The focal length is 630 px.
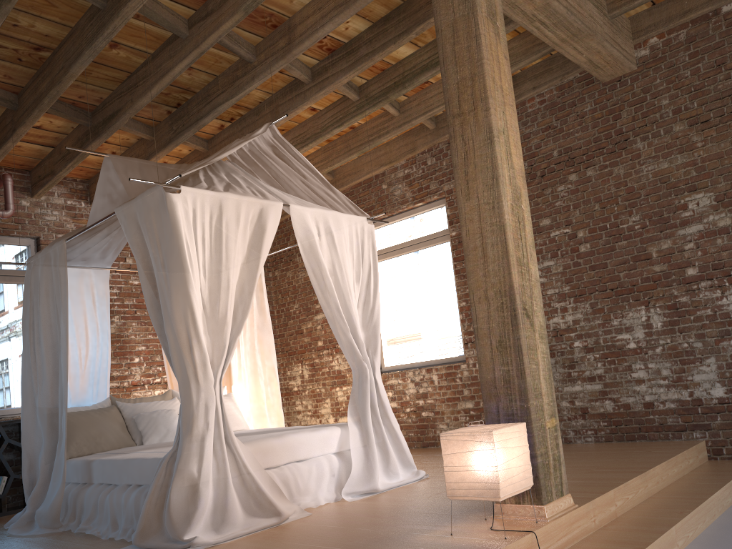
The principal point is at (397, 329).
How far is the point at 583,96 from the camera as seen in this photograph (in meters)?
5.73

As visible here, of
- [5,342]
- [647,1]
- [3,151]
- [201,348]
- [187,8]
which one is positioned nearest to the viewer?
[201,348]

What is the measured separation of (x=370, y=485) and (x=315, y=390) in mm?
3835

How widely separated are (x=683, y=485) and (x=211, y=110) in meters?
4.72

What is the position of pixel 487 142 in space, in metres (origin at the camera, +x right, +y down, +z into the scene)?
(0.47, -0.98, 3.33)

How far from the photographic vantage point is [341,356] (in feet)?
25.7

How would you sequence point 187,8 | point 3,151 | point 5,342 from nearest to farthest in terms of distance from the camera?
1. point 187,8
2. point 3,151
3. point 5,342

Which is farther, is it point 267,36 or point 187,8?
point 267,36

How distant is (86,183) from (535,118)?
485 centimetres

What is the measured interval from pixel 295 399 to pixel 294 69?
14.7 ft

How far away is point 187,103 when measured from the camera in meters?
5.63

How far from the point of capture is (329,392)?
26.2 ft

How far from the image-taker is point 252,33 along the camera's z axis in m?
4.82

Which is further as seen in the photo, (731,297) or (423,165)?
(423,165)

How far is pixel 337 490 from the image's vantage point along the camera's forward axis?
446 centimetres

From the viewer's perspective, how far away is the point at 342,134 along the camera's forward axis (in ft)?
22.3

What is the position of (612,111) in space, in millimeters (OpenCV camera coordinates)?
(1885, -1914, 5557)

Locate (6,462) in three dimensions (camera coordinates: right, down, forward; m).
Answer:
(-3.54, 1.21, 5.72)

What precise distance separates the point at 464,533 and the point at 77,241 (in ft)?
12.9

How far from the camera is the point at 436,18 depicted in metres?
3.53

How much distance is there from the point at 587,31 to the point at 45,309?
455 centimetres

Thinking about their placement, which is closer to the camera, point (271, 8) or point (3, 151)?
point (271, 8)

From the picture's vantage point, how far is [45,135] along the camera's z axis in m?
5.83
